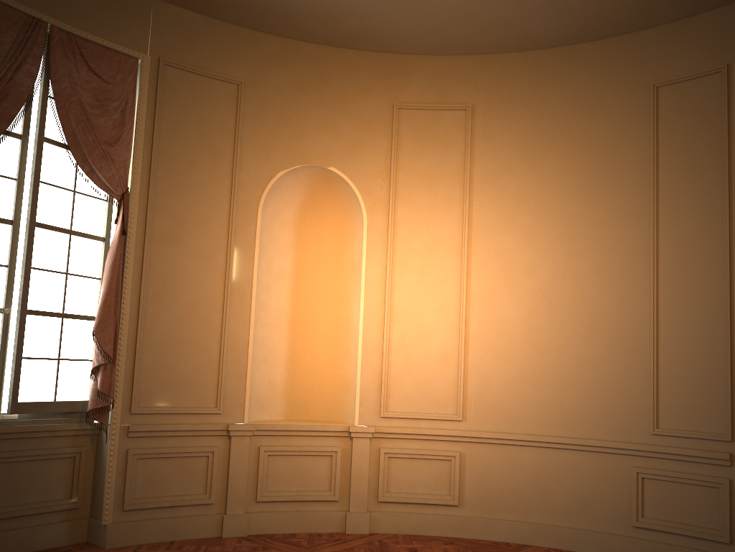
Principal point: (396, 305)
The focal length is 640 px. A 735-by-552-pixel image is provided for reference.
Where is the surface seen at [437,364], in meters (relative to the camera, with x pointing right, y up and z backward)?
(0.35, -0.51, -5.55)

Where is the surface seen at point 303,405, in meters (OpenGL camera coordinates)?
(-0.86, -0.92, -5.86)

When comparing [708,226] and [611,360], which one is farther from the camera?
[611,360]

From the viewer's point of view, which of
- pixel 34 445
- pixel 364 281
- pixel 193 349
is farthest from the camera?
pixel 364 281

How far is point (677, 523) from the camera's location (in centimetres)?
472

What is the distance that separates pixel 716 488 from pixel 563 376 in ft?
4.48

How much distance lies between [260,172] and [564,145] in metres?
2.62

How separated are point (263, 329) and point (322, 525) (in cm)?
176

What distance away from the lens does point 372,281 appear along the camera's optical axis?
5621mm

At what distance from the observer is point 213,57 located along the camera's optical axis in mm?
5348

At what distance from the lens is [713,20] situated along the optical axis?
494cm

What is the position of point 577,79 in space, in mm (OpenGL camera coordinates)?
(1562, 1952, -5506)

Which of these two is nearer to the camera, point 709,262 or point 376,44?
point 709,262

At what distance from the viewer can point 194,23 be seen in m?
5.28

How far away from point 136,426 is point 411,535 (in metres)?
2.40

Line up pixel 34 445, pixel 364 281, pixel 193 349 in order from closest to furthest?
pixel 34 445, pixel 193 349, pixel 364 281

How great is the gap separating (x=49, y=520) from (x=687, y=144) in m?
5.56

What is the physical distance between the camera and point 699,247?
484 cm

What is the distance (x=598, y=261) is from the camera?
5.26 metres

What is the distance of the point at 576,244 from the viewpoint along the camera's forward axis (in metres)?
5.36

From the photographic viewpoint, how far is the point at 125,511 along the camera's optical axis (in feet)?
15.6

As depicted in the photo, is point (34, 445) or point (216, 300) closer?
point (34, 445)

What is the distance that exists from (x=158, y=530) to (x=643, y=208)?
4550 mm
